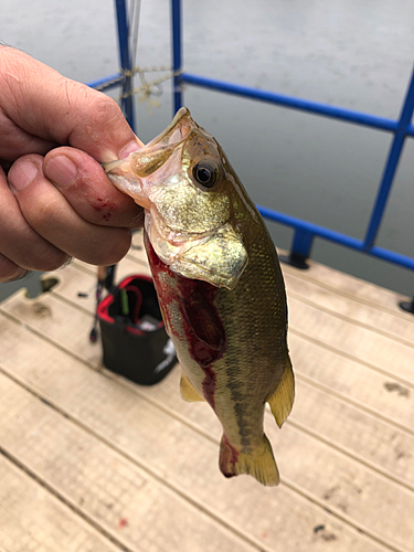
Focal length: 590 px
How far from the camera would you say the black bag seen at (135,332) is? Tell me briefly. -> Looks like 103.8 centimeters.
